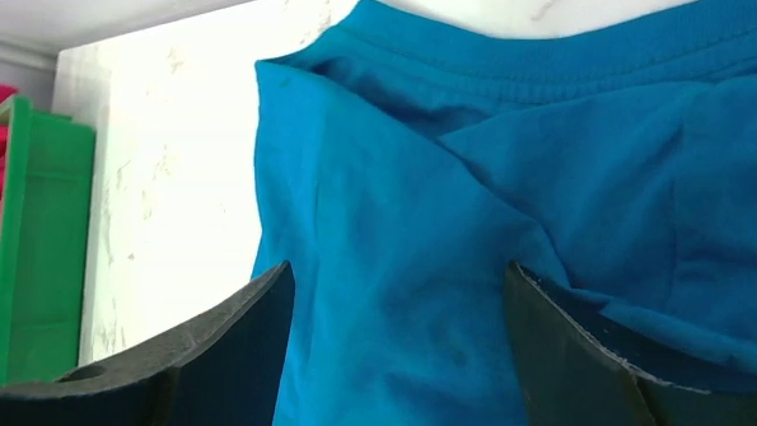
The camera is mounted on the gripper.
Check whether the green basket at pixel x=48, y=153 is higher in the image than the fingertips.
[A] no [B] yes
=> [B] yes
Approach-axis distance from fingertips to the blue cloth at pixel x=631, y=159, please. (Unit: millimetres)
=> 11 mm
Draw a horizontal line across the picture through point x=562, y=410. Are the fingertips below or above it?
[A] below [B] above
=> [B] above
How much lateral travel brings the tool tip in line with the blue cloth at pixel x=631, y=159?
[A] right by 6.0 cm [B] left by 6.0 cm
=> [A] right by 6.0 cm
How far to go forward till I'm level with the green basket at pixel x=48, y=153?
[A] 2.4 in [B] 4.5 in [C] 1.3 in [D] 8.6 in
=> [D] 8.6 in
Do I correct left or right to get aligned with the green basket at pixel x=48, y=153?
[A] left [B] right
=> [A] left
